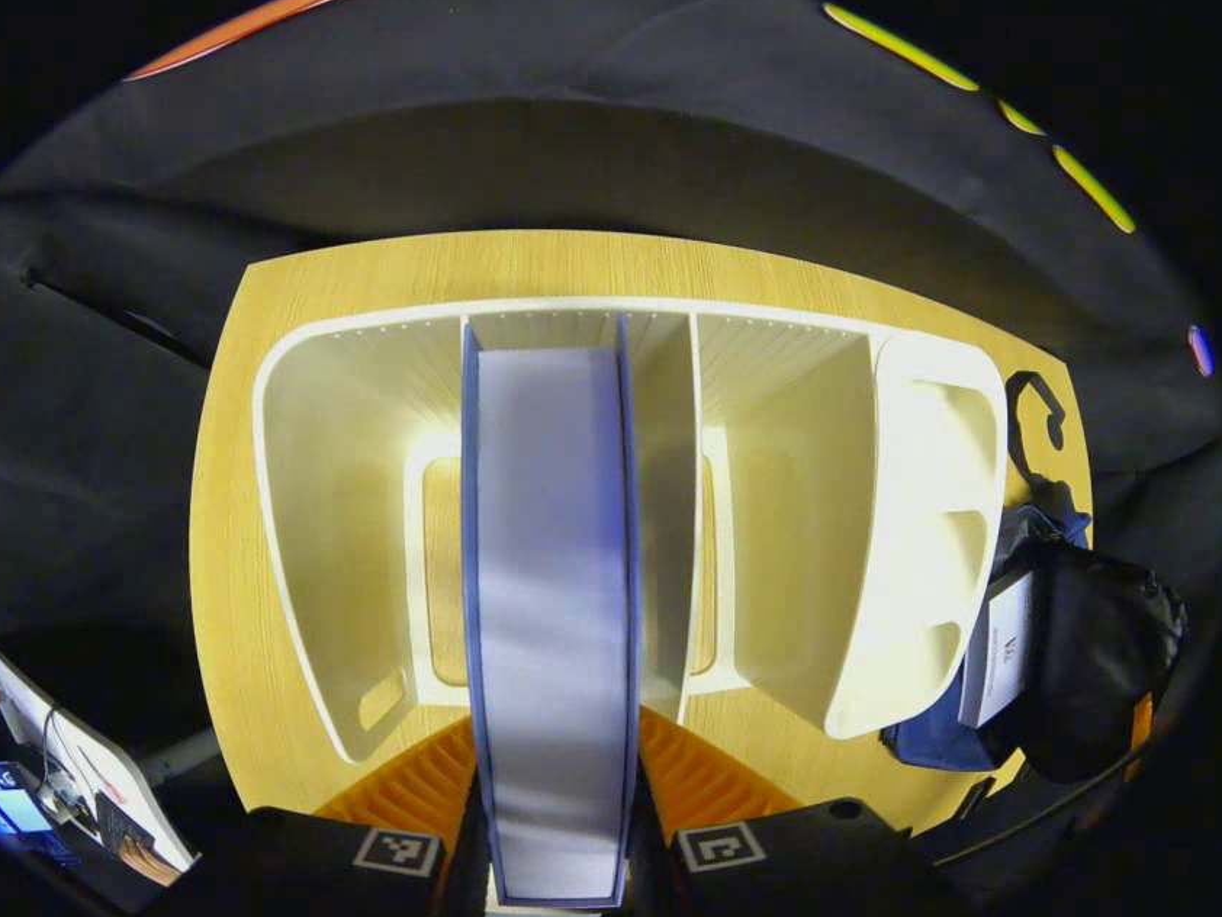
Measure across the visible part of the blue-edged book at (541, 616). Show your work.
True size ≈ 4.1 cm
Edge pixels: (465, 619), (638, 613)
Size in pixels = √((638 - 465)² + (619 - 613)²) = 173 px
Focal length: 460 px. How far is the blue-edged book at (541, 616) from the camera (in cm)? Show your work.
Depth = focal length × true size / size in pixels = 460 × 4.1 / 173 = 10.9 cm
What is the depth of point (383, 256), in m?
0.321
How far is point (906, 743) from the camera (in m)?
0.308
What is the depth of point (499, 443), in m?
0.110
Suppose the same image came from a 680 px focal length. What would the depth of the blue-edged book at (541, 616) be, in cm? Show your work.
Depth = focal length × true size / size in pixels = 680 × 4.1 / 173 = 16.1 cm
